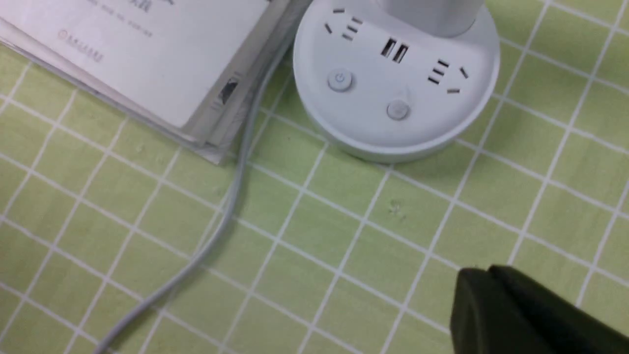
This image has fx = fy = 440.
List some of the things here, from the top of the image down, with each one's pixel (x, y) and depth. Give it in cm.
white book: [177, 66]; 29.2 cm
white round power strip: [381, 88]; 28.7 cm

